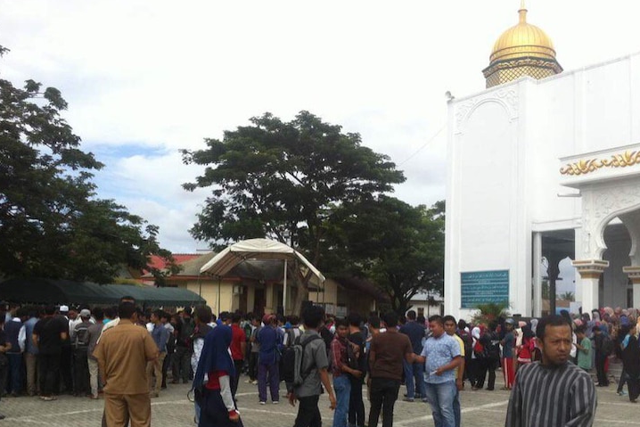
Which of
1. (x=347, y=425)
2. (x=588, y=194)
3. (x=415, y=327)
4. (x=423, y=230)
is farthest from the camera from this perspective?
(x=423, y=230)

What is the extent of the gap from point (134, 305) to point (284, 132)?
75.8 ft

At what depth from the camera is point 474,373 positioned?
51.5ft

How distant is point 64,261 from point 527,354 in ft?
44.2

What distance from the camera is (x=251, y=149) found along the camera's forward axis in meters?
28.5

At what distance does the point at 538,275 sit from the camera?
26.6 metres

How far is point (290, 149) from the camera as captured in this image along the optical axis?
29748 millimetres

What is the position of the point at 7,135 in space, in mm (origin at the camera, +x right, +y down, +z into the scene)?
(-8743, -2196, 19290)

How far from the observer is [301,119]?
2995 cm

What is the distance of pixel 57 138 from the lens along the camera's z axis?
21745 mm

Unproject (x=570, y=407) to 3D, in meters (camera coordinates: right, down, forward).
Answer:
(1.31, 1.02, 3.68)

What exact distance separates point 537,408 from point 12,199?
1814 centimetres

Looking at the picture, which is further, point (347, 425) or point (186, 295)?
point (186, 295)

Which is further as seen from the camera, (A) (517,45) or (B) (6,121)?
(A) (517,45)

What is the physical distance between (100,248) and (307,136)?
37.8ft

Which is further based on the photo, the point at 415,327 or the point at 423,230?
the point at 423,230

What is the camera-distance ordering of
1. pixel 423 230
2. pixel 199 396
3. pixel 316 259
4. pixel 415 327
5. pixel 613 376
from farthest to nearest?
pixel 423 230, pixel 316 259, pixel 613 376, pixel 415 327, pixel 199 396

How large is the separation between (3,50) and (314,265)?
14.2m

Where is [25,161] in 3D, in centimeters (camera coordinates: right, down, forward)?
(-836, -147, 1957)

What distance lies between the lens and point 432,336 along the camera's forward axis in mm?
8790

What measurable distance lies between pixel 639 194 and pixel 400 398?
1130 cm

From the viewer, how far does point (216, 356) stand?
632 cm

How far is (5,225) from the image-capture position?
1949 cm
